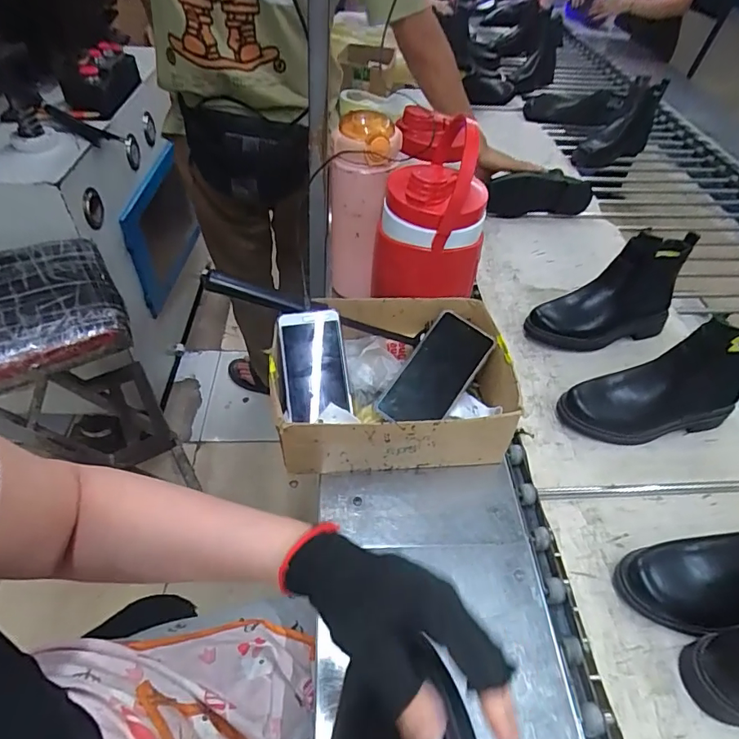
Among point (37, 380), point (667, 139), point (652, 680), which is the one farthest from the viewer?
point (667, 139)

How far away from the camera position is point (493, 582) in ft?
1.66

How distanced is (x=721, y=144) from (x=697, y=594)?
140.4 cm

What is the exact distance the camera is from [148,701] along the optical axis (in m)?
0.34

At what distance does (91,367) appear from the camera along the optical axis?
1.12 meters

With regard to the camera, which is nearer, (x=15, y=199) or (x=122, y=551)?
(x=122, y=551)

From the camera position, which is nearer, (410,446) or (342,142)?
(410,446)

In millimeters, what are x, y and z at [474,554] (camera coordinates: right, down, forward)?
(114, 200, 525)

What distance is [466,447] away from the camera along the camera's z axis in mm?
561

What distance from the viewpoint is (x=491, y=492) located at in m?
0.57

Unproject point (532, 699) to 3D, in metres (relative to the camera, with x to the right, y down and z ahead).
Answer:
(0.146, 0.294, 0.433)

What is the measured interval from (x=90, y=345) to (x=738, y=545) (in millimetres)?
907

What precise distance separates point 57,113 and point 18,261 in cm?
45.6

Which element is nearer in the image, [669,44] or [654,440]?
[654,440]

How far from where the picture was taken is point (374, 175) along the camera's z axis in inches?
24.89

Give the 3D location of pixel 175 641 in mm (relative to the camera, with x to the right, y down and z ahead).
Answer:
(-181, 253, 452)

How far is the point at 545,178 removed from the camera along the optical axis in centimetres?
100.8

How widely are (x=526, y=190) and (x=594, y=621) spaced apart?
82.5 cm

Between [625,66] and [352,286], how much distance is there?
6.410 ft

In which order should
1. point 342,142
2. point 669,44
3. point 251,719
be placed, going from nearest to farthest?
point 251,719 → point 342,142 → point 669,44

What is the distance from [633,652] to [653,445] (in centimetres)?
27.9

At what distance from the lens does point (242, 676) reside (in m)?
0.43

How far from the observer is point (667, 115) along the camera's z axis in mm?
1453
